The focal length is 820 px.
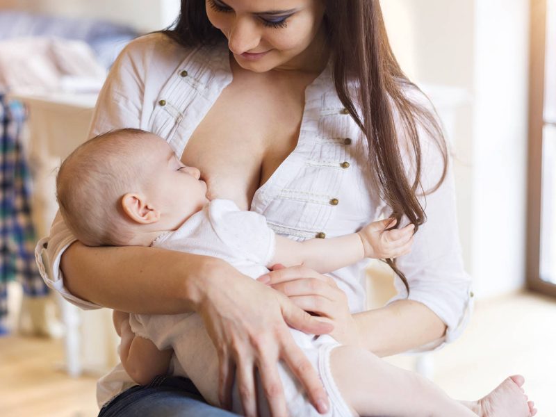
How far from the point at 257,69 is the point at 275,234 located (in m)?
0.25

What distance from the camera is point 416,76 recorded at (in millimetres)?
3260

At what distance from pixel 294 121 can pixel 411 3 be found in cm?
203

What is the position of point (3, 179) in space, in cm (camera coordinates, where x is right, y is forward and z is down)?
(-96, 285, -10)

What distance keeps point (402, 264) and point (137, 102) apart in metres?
0.50

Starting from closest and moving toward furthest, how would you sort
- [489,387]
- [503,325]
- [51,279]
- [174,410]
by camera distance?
1. [174,410]
2. [51,279]
3. [489,387]
4. [503,325]

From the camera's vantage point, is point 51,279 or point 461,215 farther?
point 461,215

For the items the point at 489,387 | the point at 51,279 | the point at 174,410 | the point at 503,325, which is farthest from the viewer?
the point at 503,325

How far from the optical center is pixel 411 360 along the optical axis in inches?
98.4

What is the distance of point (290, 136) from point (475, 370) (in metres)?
1.72

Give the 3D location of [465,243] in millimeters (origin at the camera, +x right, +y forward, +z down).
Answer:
(733, 3233, 137)

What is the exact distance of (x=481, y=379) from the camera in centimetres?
268

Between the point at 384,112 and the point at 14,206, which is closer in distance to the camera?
the point at 384,112

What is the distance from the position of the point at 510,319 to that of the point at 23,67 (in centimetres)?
295

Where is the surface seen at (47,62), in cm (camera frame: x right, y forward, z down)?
(-129, 458, -82)

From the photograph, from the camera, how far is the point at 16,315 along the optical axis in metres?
3.53

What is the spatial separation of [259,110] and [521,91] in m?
2.19

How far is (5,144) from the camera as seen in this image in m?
2.84

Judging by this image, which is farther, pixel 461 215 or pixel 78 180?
pixel 461 215

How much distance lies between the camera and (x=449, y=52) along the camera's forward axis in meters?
3.12

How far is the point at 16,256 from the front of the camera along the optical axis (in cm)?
289

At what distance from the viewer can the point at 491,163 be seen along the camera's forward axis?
10.6ft

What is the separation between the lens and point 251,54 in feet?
4.03
